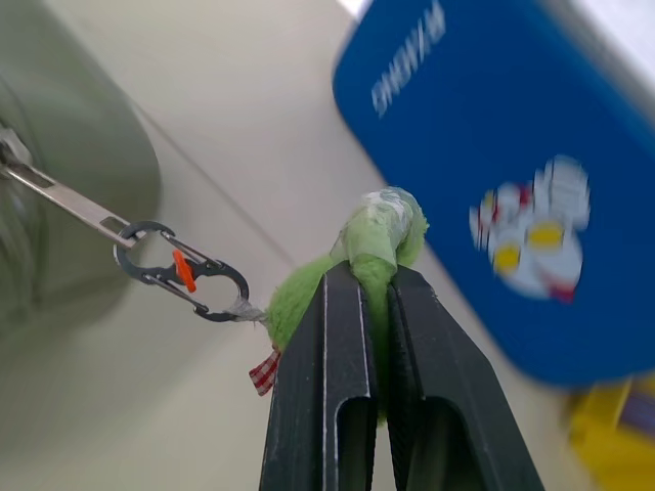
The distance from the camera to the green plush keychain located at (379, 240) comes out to 0.088 m.
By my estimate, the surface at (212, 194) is 0.276 m from the camera.
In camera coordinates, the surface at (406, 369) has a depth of 0.062 m.
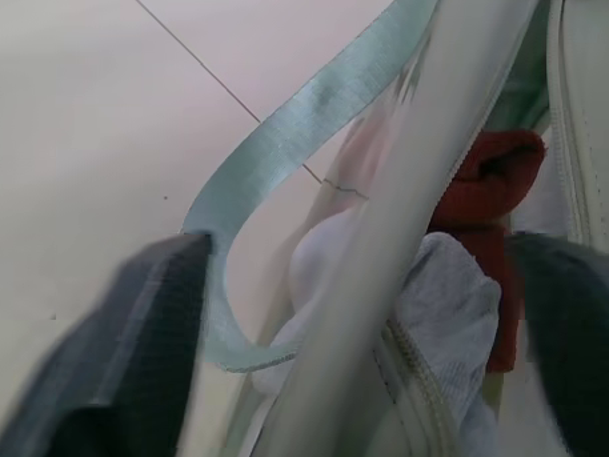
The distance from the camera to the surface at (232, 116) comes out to 0.305 m.
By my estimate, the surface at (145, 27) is 0.336 m from the camera.
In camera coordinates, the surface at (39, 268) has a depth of 0.223 m.
